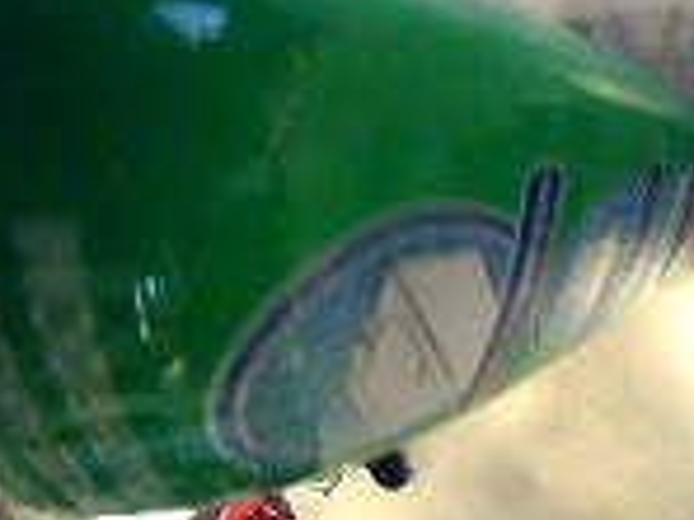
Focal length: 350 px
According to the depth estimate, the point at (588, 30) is 7.7 cm from the camera.
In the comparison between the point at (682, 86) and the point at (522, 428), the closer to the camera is the point at (682, 86).
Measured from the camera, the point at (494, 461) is 14.8 cm away.
